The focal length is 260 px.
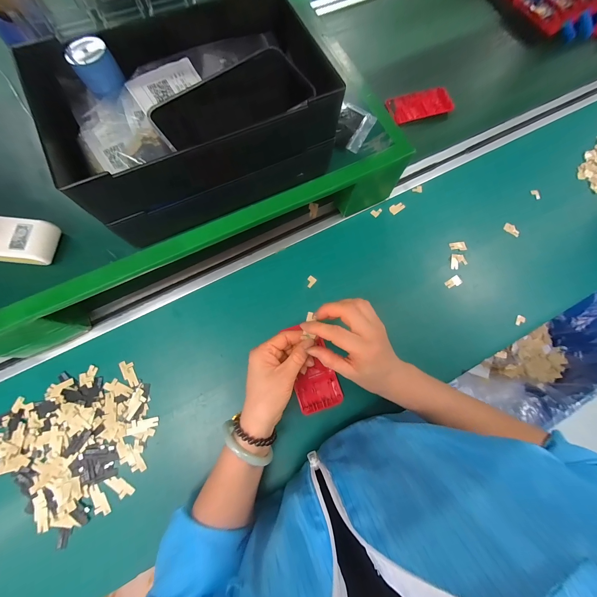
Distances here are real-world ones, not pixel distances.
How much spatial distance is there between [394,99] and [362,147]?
0.26 meters

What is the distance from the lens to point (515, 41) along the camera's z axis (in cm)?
59.1

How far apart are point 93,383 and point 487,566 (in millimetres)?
458

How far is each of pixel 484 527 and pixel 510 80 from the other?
0.90m

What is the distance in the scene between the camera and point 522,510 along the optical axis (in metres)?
0.19

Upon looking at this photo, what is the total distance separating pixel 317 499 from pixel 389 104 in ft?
2.10

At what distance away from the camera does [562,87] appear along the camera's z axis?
606mm

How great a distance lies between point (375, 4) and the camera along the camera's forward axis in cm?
61.8

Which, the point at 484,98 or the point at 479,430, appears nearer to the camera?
the point at 479,430

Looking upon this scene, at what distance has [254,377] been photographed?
0.930 ft

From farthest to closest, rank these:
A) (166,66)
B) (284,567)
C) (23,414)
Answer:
(23,414), (166,66), (284,567)

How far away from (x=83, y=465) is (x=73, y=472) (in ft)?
0.04

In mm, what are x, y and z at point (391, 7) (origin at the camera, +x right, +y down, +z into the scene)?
(224, -697, 629)

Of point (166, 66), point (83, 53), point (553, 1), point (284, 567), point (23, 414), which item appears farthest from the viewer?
point (553, 1)

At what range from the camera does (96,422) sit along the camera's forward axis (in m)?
0.35

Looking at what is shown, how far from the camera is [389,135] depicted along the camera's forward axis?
0.36m

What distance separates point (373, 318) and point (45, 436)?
448mm

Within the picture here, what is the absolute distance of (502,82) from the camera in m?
0.64

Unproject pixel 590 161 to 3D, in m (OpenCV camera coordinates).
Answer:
(0.547, -0.256, 0.491)

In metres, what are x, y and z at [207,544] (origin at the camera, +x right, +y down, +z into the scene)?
(-0.091, 0.246, 0.262)

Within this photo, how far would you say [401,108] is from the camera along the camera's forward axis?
1.660 ft

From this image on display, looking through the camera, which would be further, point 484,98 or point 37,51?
point 484,98
